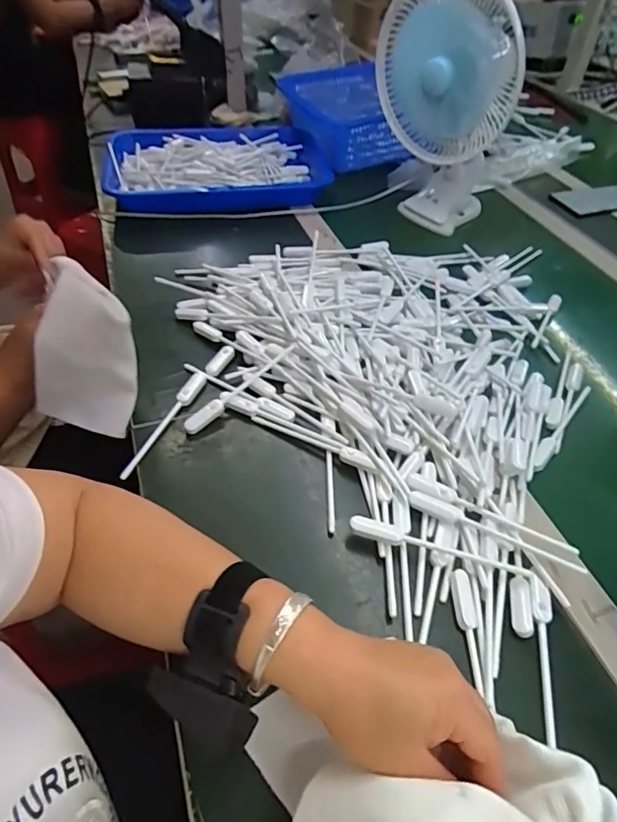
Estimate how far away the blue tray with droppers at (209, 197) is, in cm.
90.2
